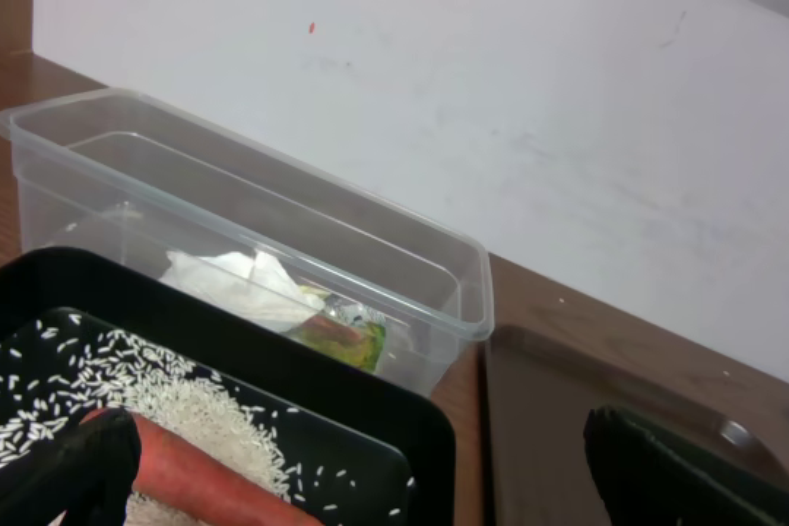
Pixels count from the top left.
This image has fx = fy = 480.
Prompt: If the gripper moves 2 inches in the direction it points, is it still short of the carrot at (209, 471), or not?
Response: Yes.

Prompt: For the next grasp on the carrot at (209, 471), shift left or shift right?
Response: Left.

